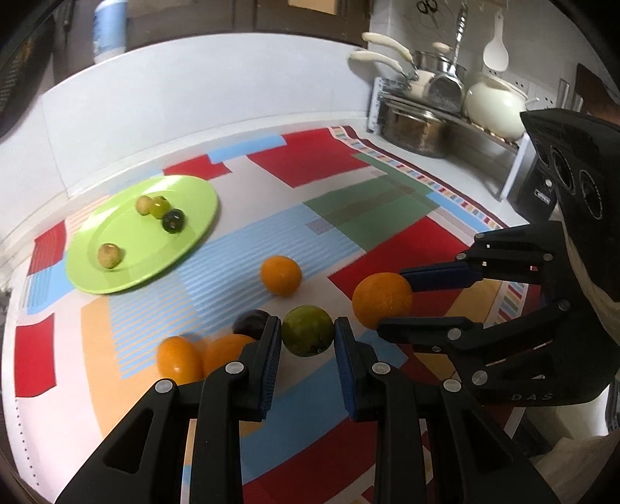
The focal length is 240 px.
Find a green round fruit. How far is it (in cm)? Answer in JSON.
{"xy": [306, 326], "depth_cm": 11.5}
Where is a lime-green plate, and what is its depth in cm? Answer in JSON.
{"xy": [149, 249], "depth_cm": 21.8}
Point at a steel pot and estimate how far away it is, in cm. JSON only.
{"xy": [418, 132], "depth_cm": 45.2}
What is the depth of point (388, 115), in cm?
48.7
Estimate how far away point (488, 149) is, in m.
0.467
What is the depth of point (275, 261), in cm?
18.5
